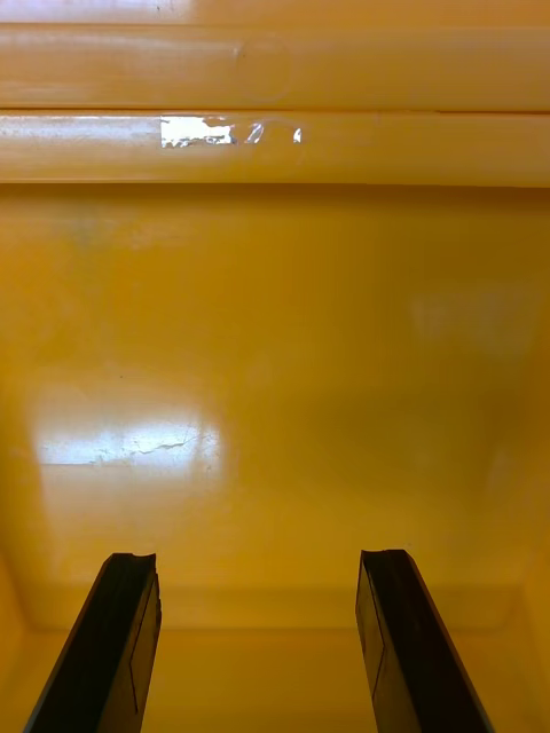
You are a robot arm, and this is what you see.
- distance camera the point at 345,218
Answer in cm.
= 17.0
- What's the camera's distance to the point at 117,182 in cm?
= 10.8
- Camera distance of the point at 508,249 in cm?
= 17.4
